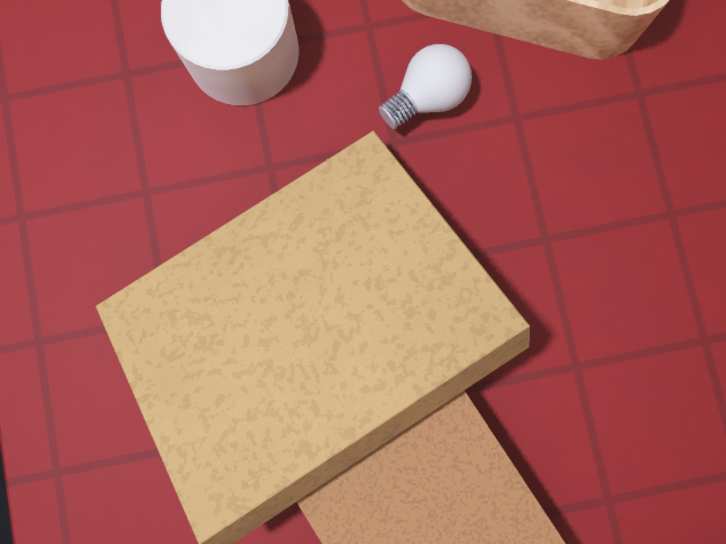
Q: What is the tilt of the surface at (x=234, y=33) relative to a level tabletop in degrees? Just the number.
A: 0
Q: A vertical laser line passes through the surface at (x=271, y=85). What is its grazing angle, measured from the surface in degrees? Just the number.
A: 0
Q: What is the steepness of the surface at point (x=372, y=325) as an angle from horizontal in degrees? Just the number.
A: 21
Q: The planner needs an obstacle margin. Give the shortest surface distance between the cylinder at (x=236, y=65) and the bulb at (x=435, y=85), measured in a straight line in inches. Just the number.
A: 1.7
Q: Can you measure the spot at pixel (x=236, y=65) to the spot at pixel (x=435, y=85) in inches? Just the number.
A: 3.1
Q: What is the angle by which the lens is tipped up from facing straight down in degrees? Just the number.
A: 7
